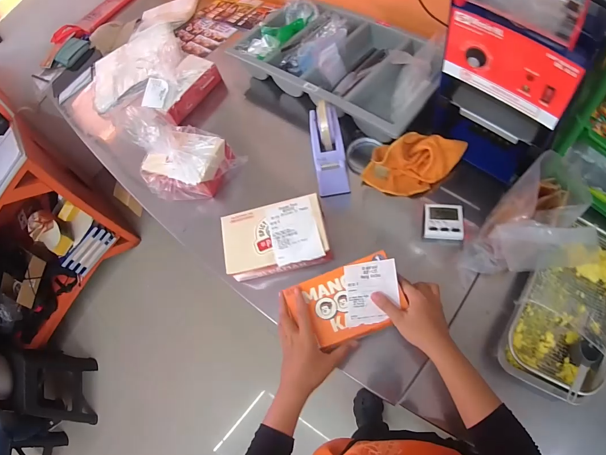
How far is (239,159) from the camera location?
0.733 metres

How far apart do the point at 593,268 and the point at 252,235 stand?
61.2cm

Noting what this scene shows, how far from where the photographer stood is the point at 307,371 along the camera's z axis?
460 mm

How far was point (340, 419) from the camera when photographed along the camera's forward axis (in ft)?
4.112

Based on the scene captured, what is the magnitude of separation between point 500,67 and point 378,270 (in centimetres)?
35.4

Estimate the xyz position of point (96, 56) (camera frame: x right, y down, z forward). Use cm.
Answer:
(-88.7, -68.4, 115.7)

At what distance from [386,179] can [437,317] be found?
0.953 ft

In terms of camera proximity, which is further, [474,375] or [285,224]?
[285,224]

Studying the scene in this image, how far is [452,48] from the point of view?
430mm

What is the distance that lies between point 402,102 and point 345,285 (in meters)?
0.389

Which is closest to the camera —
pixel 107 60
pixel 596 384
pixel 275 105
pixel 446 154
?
pixel 596 384

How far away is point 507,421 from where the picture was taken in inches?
13.91

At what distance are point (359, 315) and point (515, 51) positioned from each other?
1.432 feet

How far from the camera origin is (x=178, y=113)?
0.808 meters

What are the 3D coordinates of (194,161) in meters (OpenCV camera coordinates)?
(-0.215, -0.127, 0.665)

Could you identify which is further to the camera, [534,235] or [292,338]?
[292,338]

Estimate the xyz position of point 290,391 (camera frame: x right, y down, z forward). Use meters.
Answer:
(-0.021, 0.224, 0.445)

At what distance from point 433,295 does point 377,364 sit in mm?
497

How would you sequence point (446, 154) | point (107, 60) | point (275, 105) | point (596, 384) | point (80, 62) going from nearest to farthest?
1. point (596, 384)
2. point (446, 154)
3. point (275, 105)
4. point (107, 60)
5. point (80, 62)

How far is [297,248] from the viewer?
0.567m

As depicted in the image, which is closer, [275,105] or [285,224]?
[285,224]

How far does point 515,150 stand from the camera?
630mm

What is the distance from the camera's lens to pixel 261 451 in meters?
0.403
